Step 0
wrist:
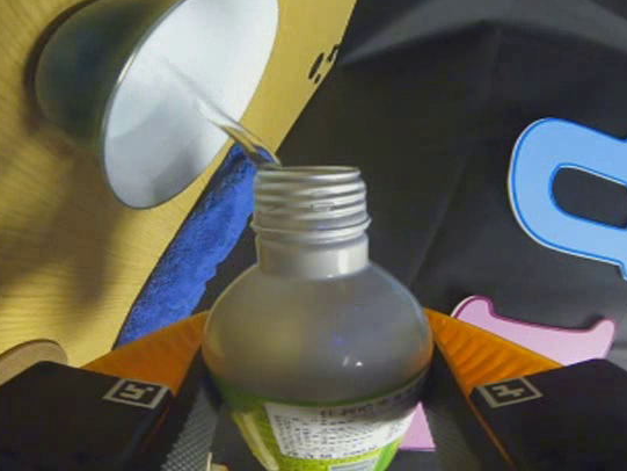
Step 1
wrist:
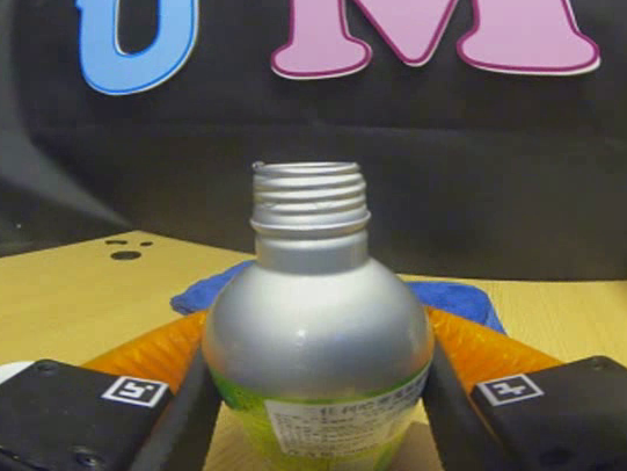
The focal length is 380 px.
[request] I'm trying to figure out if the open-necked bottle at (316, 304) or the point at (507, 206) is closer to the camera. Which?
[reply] Looks like the open-necked bottle at (316, 304).
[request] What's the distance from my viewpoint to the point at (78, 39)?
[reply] 52.3cm or so.
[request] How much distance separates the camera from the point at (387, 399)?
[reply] 9.2cm from the camera.
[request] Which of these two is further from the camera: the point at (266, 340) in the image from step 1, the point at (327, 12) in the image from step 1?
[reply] Looks like the point at (327, 12) in the image from step 1.
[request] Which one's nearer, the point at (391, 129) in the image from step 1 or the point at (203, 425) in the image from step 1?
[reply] I'd say the point at (203, 425) in the image from step 1.
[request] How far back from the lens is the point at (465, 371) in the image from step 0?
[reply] 9.5cm.
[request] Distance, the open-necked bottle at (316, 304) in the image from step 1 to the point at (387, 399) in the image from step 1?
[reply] It comes to 3.6cm.
